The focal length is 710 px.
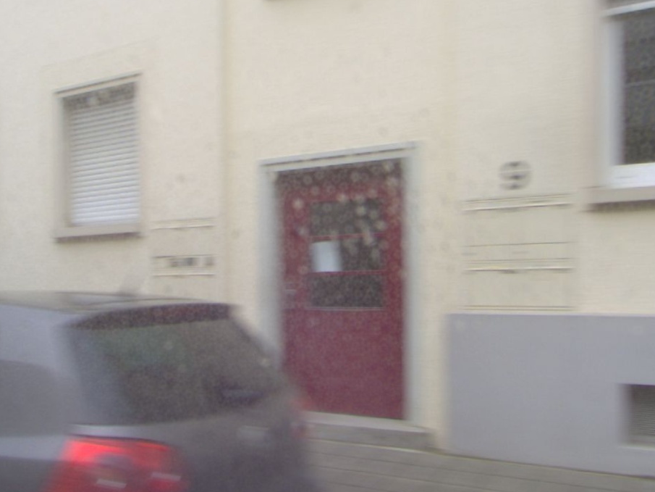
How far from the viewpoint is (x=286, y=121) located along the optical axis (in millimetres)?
6496

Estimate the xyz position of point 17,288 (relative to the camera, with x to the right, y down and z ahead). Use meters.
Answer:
(-3.55, 0.46, 7.79)

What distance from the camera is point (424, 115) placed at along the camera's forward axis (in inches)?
234

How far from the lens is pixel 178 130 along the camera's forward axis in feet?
22.6

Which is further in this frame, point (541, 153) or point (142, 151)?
point (142, 151)

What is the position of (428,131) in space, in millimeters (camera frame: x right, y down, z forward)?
(795, -875, 5921)

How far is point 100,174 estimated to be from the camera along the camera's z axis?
7507 millimetres

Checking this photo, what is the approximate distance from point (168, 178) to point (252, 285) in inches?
52.9

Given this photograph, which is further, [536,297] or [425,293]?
[425,293]

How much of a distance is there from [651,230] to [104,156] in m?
5.21

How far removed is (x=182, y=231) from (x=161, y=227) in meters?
0.27

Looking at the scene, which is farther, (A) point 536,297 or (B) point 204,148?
(B) point 204,148

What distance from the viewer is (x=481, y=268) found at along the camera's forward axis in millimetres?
5583

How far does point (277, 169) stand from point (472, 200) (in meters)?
1.83

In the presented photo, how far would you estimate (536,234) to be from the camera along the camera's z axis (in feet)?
17.8

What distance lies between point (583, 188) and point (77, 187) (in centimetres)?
512

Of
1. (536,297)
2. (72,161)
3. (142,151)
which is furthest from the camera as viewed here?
(72,161)

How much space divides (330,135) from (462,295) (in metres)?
1.76

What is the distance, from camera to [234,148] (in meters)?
6.71

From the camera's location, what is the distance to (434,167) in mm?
5895

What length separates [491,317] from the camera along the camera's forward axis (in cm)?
546

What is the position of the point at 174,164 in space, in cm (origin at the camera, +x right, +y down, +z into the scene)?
(-151, -76, 688)

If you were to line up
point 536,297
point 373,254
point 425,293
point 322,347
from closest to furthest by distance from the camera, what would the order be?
1. point 536,297
2. point 425,293
3. point 322,347
4. point 373,254
